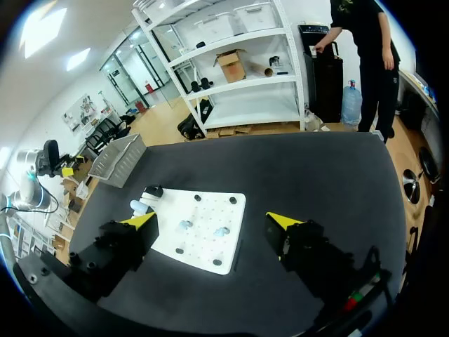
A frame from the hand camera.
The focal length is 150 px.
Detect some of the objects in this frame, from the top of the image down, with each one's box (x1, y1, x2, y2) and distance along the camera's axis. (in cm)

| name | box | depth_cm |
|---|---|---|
| white shelving unit | [133, 0, 304, 133] | 170.7 |
| brown cardboard box | [217, 49, 246, 83] | 106.2 |
| cardboard tube | [248, 62, 274, 77] | 105.0 |
| black backpack | [177, 100, 213, 140] | 180.0 |
| black office chair | [96, 118, 131, 143] | 264.0 |
| brown cardboard box | [220, 127, 235, 136] | 165.0 |
| gray plastic basket | [88, 134, 147, 188] | 45.2 |
| black office chair | [86, 134, 109, 155] | 261.3 |
| white pegboard | [140, 189, 246, 275] | 27.0 |
| light blue plastic peg | [130, 200, 149, 214] | 30.2 |

